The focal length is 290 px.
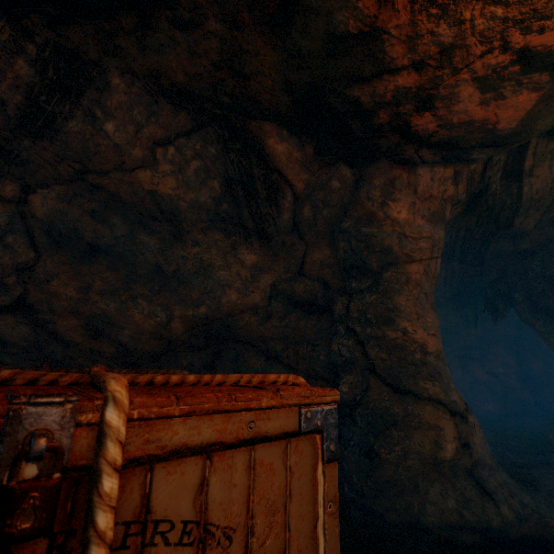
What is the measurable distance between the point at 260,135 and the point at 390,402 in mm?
4315

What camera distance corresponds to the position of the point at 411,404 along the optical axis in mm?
4084

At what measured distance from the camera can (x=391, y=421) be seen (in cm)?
415

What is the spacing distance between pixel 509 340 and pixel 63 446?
666 inches

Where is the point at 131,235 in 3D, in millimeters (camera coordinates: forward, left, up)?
(4666, 2314, 654)

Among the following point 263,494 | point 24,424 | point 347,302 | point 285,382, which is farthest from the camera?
point 347,302

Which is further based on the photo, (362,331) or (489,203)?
(489,203)

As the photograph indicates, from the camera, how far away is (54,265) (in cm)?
374

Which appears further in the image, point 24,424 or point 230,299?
point 230,299

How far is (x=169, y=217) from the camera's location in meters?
4.59

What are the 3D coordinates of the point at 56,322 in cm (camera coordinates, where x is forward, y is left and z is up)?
(367, 279, -59)

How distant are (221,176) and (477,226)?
16.7 feet

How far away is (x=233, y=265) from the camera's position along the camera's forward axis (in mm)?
4847

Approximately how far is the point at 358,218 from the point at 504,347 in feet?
41.5

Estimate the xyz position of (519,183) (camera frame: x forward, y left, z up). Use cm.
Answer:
(505, -408, 157)

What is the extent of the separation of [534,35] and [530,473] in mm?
5914

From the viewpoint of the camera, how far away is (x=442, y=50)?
2.89 meters

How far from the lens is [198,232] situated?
4.82 meters

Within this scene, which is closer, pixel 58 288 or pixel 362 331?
pixel 58 288

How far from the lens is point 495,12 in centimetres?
257

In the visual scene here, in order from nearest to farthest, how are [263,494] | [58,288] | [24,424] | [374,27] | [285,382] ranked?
[24,424] < [263,494] < [285,382] < [374,27] < [58,288]

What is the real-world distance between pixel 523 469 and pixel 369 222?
4.75 m

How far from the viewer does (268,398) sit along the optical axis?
98 cm
